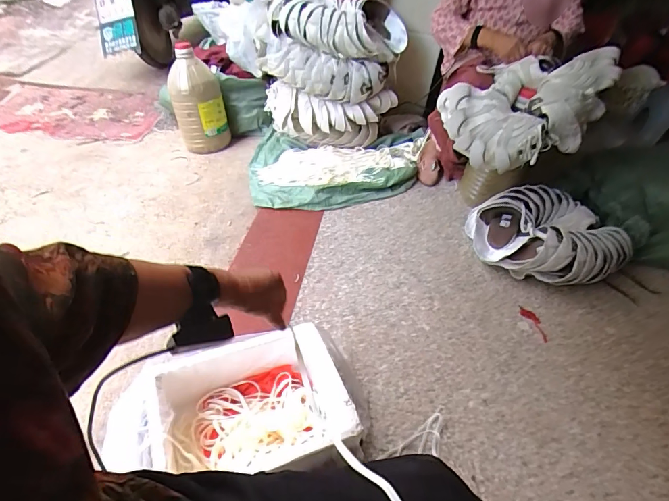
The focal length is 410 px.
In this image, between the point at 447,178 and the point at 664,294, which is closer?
the point at 664,294

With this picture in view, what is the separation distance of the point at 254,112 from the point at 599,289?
4.823 ft

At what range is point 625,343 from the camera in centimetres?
111.3

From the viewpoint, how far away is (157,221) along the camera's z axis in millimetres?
1400

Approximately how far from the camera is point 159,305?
0.432 metres

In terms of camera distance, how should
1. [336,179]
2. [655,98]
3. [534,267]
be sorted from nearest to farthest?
[534,267], [336,179], [655,98]

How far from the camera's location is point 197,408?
2.765 feet

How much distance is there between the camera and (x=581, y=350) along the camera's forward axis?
1.083m

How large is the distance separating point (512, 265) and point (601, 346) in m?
0.307

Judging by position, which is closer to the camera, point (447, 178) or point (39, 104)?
point (447, 178)

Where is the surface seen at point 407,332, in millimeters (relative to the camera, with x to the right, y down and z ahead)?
(191, 215, 1079)

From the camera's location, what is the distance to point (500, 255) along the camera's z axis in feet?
4.090

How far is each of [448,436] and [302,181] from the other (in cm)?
94.3

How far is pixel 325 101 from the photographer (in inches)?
58.42

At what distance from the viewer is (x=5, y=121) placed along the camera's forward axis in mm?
2121

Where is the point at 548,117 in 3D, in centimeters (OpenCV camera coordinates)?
(60.4, -37.7, 116.2)

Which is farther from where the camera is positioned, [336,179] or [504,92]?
[336,179]

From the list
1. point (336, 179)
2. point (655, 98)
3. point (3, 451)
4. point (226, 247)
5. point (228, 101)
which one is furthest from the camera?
point (655, 98)

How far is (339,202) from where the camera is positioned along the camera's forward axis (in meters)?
1.433

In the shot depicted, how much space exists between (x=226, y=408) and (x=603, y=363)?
0.939 metres

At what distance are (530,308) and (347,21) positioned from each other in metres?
1.040

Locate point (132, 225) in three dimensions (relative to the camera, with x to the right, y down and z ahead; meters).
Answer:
(-0.696, -0.085, 1.416)

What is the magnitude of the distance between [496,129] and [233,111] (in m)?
1.143
